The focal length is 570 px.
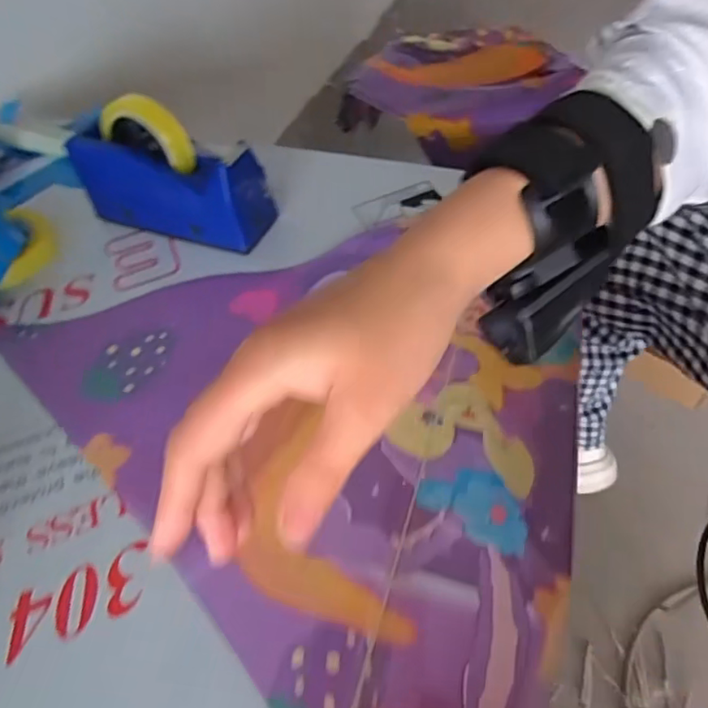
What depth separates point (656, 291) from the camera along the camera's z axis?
49.1cm

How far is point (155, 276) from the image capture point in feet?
1.939

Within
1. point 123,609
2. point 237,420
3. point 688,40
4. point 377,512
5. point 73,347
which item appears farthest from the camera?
point 73,347

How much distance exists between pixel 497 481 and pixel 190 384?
10.54 inches

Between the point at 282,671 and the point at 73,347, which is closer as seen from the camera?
the point at 282,671

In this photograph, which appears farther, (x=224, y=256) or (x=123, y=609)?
(x=224, y=256)

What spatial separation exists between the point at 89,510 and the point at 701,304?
0.490 metres

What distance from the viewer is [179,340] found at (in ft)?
1.732

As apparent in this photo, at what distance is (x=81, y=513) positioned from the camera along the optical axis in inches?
16.54

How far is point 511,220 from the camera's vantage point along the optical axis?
0.744 feet

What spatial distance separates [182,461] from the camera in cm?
20.9

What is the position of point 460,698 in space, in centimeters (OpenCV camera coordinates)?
(4.7, 15.1, 25.0)

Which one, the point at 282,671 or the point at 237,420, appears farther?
the point at 282,671

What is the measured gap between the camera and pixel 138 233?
634 mm

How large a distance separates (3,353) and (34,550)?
0.217 m

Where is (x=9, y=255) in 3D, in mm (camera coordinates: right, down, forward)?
(-364, -104, 604)

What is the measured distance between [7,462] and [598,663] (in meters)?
0.708

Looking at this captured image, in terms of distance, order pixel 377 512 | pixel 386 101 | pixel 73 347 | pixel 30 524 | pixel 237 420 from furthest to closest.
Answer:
pixel 386 101 > pixel 73 347 > pixel 30 524 > pixel 377 512 > pixel 237 420

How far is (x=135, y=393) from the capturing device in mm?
488

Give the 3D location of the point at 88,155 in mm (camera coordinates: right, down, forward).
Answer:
(-273, -204, 588)

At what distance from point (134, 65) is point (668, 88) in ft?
6.298

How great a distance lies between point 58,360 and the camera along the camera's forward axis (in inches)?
20.63

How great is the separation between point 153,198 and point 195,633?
0.430 metres
